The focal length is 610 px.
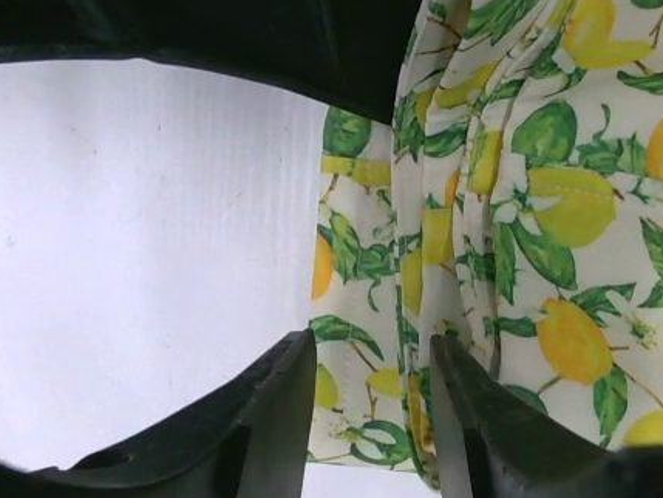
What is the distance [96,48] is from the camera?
4.27 inches

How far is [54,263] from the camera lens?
0.238 m

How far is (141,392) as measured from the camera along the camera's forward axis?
10.06 inches

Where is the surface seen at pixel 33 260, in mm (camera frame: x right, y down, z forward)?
(-112, 5, 240)

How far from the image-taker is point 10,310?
25.3 cm

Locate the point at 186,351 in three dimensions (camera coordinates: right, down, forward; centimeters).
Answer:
(-5.7, 4.1, 24.3)

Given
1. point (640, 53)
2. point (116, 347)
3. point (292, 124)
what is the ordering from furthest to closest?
point (116, 347) → point (292, 124) → point (640, 53)

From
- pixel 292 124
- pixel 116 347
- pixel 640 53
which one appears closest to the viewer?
pixel 640 53

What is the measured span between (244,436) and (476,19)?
91 mm

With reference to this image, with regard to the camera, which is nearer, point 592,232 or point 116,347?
point 592,232

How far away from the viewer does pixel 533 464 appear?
70 mm

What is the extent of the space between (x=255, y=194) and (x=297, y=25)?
0.091 metres

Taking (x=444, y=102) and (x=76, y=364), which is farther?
(x=76, y=364)

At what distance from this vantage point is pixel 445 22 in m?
0.126

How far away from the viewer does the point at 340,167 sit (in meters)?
0.180

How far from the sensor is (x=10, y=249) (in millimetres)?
240

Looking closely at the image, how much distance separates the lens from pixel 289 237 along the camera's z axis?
0.210 metres

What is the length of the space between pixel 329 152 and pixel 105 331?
0.414 ft

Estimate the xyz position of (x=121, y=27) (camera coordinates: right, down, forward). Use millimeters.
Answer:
(-35, -37, 107)

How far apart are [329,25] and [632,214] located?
8.4cm

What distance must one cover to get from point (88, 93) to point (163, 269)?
6.4cm

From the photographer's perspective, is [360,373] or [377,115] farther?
[360,373]

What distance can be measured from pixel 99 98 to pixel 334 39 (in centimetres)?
10.9
